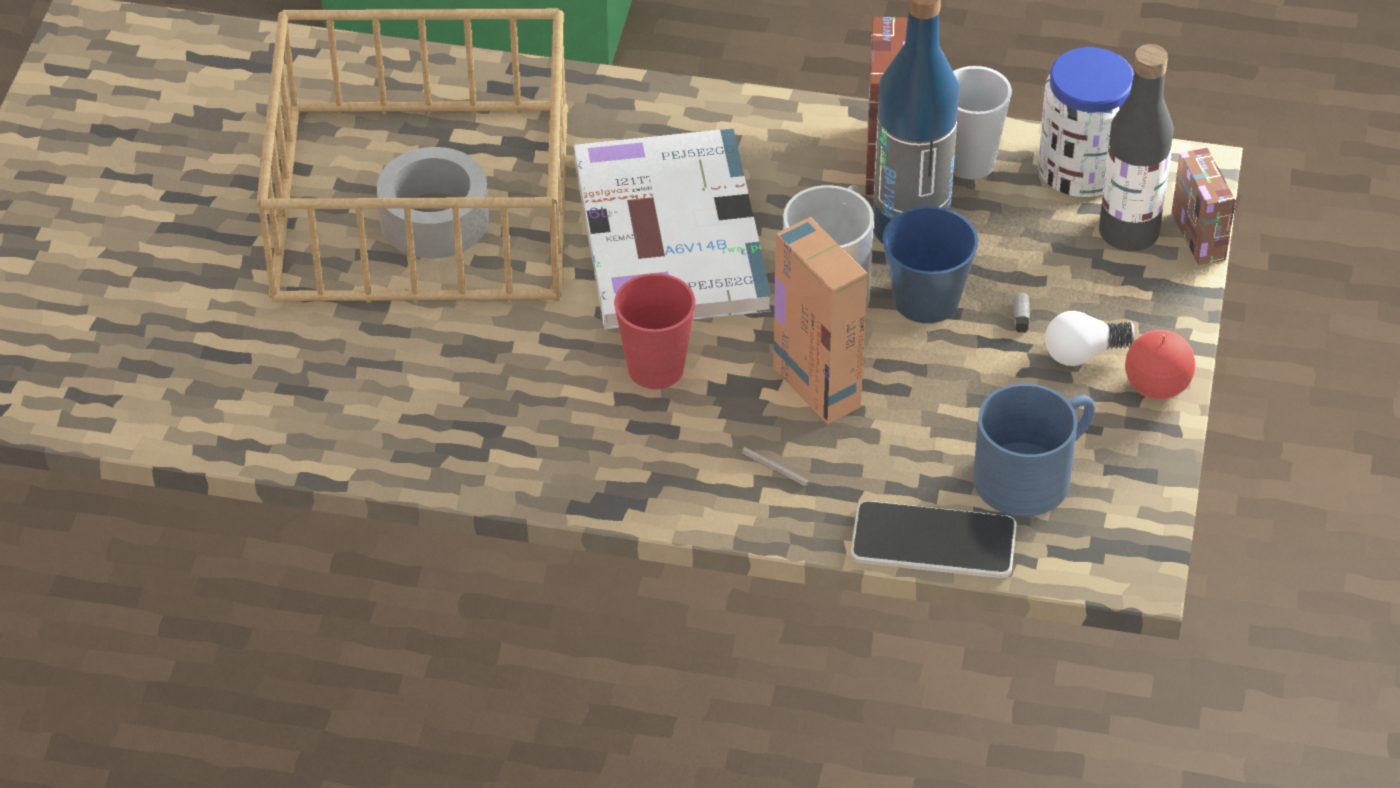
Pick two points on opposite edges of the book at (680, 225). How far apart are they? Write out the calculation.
True span ~ 16.4 cm
Endpoints: (589, 242), (752, 213)
Span in pixels = sqrt((752 - 589)**2 + (242 - 213)**2) = 166 px
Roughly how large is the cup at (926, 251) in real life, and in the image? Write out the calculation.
True span ~ 11.0 cm
Endpoints: (905, 317), (941, 208)
Span in pixels = sqrt((941 - 905)**2 + (317 - 208)**2) = 115 px
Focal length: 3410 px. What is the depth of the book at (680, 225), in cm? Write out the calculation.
Distance from the camera = focal length * true span / span in pixels = 3410 * 16.4 / 166 = 336.9 cm
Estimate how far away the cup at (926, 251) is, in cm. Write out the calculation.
Distance from the camera = focal length * true span / span in pixels = 3410 * 11.0 / 115 = 326.2 cm
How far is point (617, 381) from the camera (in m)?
3.230
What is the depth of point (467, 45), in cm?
341.2
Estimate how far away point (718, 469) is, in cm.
315.5
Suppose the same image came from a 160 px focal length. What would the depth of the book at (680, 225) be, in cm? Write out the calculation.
Distance from the camera = focal length * true span / span in pixels = 160 * 16.4 / 166 = 15.8 cm
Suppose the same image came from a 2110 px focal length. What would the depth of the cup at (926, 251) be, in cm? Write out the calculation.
Distance from the camera = focal length * true span / span in pixels = 2110 * 11.0 / 115 = 201.8 cm
